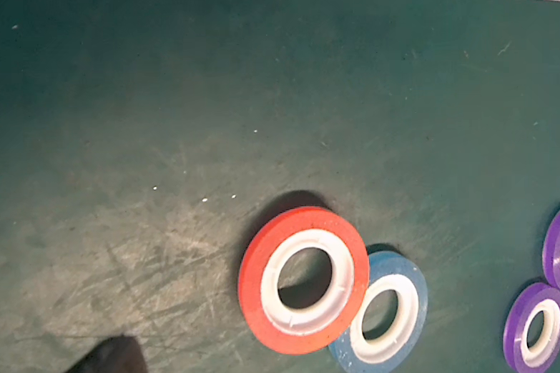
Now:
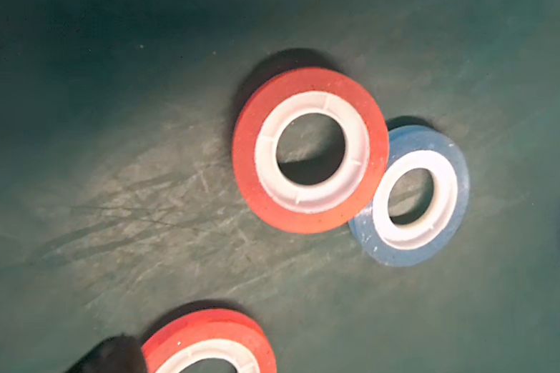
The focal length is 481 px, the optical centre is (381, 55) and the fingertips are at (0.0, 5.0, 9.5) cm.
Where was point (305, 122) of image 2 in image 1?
[301, 253]
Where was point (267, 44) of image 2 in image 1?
[276, 187]
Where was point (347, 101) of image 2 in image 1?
[338, 237]
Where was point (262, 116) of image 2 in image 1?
[270, 252]
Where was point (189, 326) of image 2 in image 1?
out of view
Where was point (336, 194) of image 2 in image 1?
[323, 317]
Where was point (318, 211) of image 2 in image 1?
[308, 334]
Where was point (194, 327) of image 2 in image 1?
out of view
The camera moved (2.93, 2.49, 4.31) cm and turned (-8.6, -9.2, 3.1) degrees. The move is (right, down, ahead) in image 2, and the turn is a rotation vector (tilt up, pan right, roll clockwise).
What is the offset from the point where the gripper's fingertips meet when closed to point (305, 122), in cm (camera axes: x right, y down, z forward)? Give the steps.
Match in image 1: (301, 253)
Lens distortion: small
Without the rotation = (301, 253) rotated by (8.6, 9.2, -3.1) degrees = (389, 173)
Shift in x = 389 - 305 = 84 px
Pixels from centre = 389 - 381 = 8 px
Depth = (focal length · move right - pixels from centre · move ahead) / shift = (481 · 2.93 - 8 · 4.31) / 84 = (1409.33 - 34.48) / 84 = 1374.85 / 84 = 16.4 cm
Right of the camera ≈ -2.6 cm
Down from the camera ≈ 2.1 cm
From the fingertips = (right, down, depth) - fingertips = (-2.6, 2.1, 16.4) - (0.0, 5.0, 9.5) = (-2.6, -2.9, 6.9) cm
Between the fingers? no
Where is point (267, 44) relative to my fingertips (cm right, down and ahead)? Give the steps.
Match in image 1: (276, 187)
Lens distortion: small
Without the rotation = (276, 187) rotated by (8.6, 9.2, -3.1) degrees = (362, 113)
Shift in x = 362 - 267 = 95 px
Pixels from centre = 362 - 381 = -19 px
Depth = (focal length · move right - pixels from centre · move ahead) / shift = (481 · 2.93 - (-19) · 4.31) / 95 = (1409.33 - (-81.89)) / 95 = 1491.22 / 95 = 15.7 cm
Right of the camera = (x - centre x) · depth / focal length = (267 - 381) · 15.7 / 481 = -3.7 cm
Down from the camera = (y - centre y) · depth / focal length = (44 - 55) · 15.7 / 481 = -0.4 cm
From the fingertips = (right, down, depth) - fingertips = (-3.7, -0.4, 15.7) - (0.0, 5.0, 9.5) = (-3.7, -5.4, 6.2) cm
Between the fingers? no
